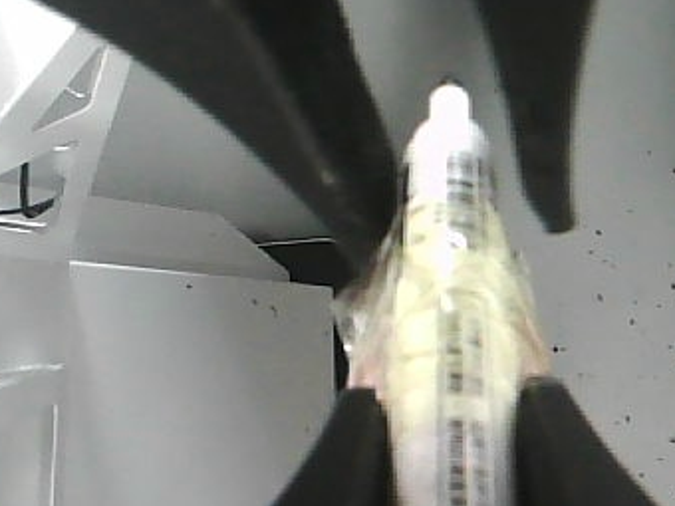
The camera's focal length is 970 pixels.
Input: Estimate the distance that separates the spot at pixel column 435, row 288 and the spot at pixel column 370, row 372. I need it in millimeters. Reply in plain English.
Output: A string stretched from the spot at pixel column 435, row 288 to the spot at pixel column 370, row 372 would measure 13 mm.
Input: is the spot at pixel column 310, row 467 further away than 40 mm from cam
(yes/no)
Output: Yes
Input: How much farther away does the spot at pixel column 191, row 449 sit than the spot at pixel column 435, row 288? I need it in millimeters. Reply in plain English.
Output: The extra depth of the spot at pixel column 191, row 449 over the spot at pixel column 435, row 288 is 582 mm.
